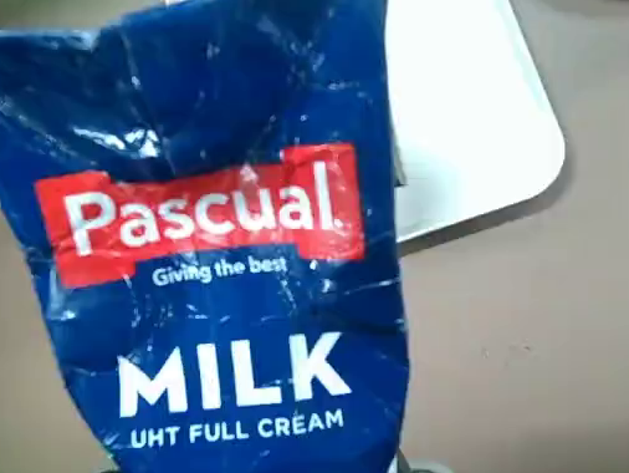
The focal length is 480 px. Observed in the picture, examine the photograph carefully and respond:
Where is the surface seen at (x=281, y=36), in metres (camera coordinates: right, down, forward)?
(-0.005, -0.028, 0.070)

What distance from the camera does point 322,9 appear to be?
7.0cm

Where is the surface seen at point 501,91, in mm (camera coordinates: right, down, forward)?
(130, -101, 341)

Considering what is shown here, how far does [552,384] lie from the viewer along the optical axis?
320mm

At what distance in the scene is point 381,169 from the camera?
75mm

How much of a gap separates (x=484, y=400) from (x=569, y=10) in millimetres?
278

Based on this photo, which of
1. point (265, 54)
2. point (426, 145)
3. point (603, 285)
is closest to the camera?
point (265, 54)

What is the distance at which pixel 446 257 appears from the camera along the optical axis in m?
0.353

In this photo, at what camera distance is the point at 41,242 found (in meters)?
0.078

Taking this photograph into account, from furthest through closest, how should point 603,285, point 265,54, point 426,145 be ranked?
point 426,145, point 603,285, point 265,54

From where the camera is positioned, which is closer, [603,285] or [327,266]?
[327,266]

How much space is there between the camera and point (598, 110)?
0.328 m

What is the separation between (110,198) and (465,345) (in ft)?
1.022

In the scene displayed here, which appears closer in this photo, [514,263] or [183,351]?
[183,351]

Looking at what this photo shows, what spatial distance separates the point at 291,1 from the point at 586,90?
330 millimetres

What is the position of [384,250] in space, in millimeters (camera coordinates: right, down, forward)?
(11, 2, 78)

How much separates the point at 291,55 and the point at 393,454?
7.5cm

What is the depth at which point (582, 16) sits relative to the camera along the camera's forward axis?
13.27 inches

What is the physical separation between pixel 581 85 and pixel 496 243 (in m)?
0.121

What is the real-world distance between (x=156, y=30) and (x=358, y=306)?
2.05 inches

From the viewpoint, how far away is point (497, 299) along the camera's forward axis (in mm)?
338

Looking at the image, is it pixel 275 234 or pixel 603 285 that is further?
pixel 603 285

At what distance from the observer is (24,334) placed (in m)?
0.494
